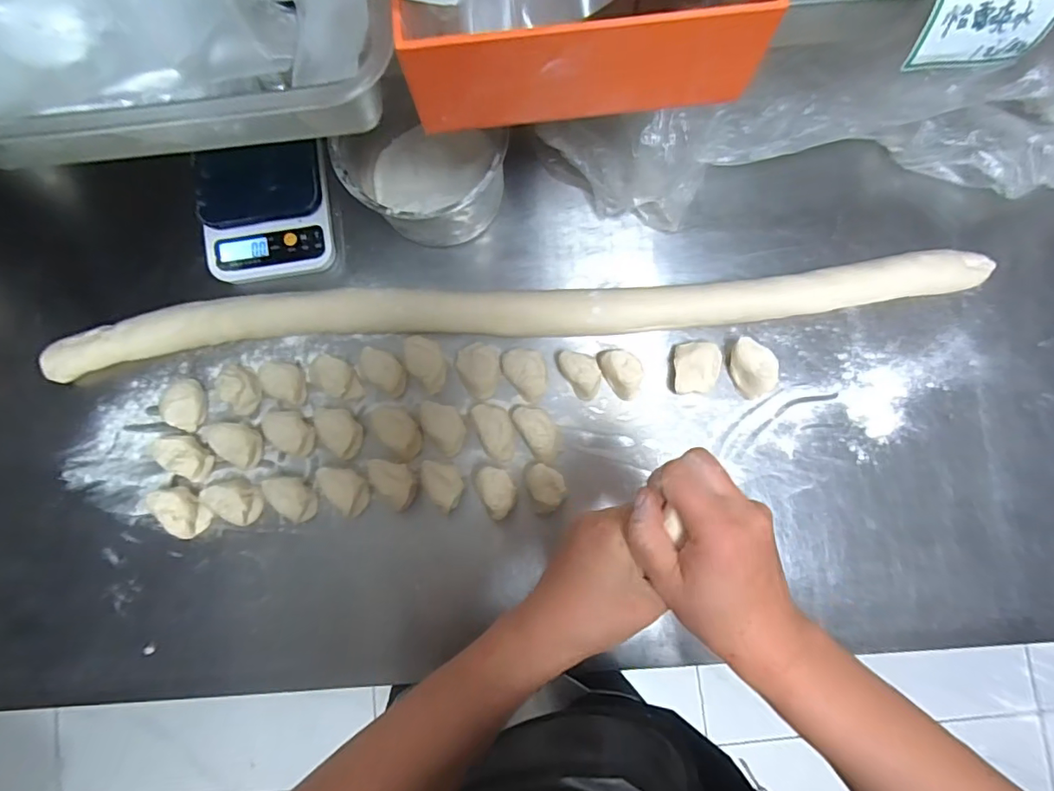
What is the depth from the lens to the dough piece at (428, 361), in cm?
54.5
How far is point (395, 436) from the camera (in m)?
0.520
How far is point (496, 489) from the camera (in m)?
0.510
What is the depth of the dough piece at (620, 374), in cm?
53.7
